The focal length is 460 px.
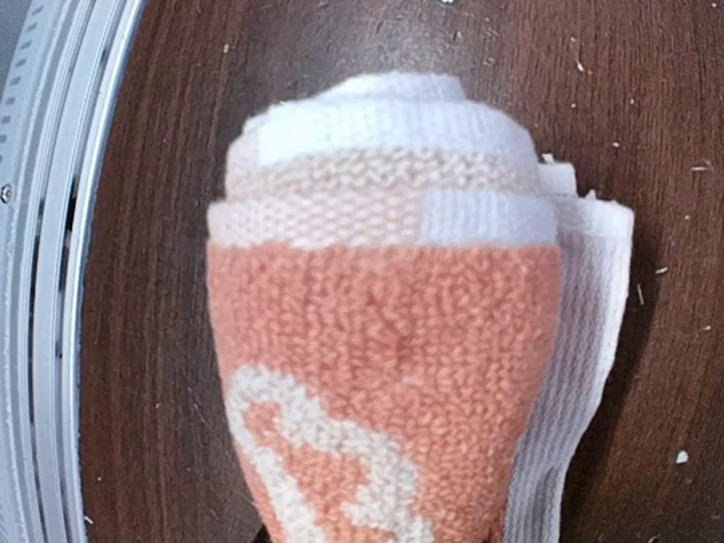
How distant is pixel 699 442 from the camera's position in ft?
0.24

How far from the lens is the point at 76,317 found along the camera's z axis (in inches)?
6.14

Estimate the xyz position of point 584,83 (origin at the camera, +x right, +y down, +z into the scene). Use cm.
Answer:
(4.8, -4.0, 8.4)

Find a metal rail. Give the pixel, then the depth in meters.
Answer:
(35, 269), 0.171 meters

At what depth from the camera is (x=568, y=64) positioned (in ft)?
0.28

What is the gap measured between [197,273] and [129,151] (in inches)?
2.22

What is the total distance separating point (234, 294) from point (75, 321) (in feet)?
0.47

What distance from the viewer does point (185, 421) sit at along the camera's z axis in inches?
5.14

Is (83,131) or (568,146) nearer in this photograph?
(568,146)

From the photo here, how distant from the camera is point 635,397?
3.19 inches

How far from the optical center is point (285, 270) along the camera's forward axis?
4.9cm

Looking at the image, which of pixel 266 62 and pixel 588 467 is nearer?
pixel 588 467

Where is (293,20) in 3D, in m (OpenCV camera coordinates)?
(-0.019, -0.071, 0.114)

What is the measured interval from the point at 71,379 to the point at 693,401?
0.21 meters

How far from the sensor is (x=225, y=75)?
12.4 centimetres

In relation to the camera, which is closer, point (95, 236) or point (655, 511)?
point (655, 511)

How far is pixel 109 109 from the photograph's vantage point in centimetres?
14.8

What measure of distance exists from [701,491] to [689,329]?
3.8cm
